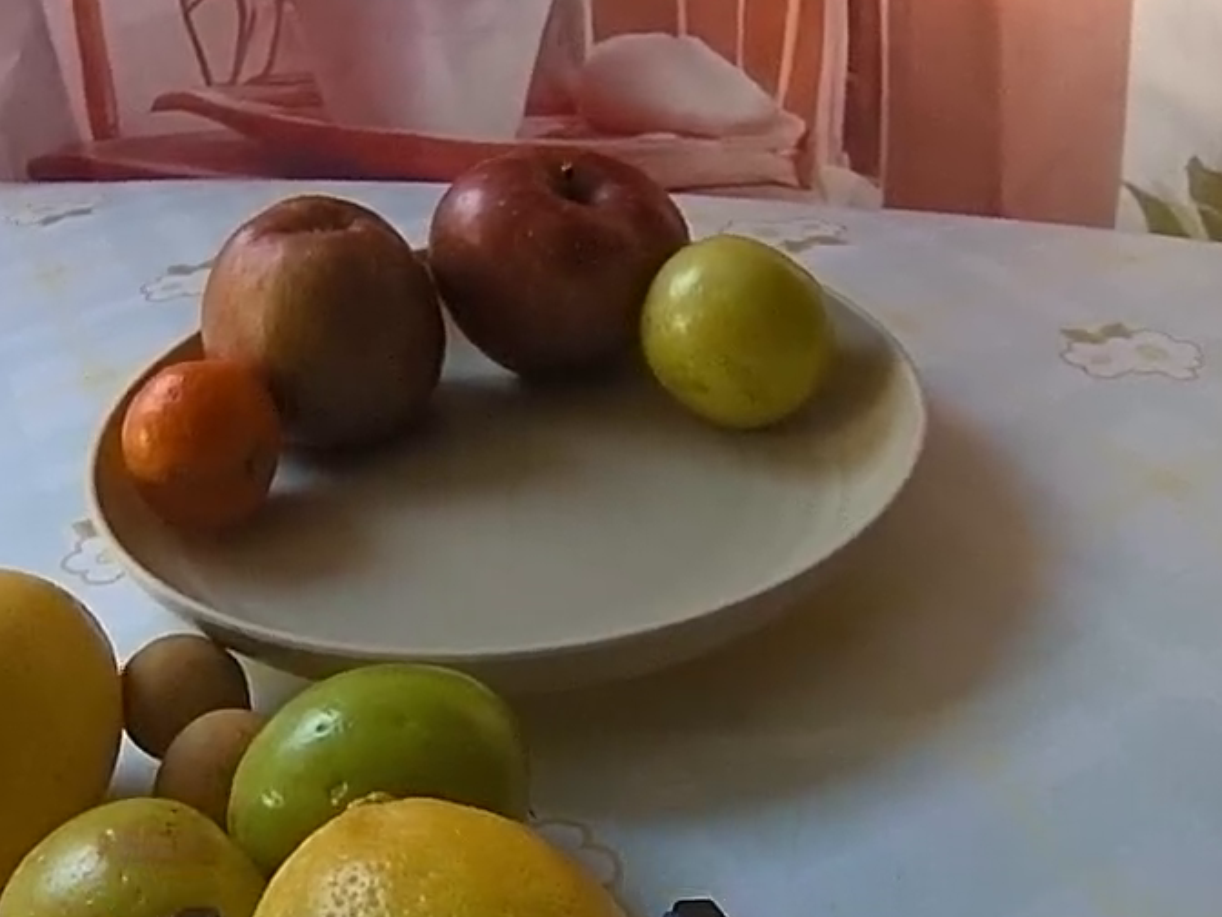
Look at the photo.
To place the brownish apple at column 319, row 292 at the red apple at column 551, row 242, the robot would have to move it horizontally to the right in the image.
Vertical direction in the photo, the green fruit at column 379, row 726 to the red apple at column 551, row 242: up.
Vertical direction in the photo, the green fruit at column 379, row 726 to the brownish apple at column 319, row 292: up.
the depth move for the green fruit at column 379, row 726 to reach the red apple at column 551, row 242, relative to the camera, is farther
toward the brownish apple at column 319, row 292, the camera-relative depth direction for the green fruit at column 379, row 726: farther
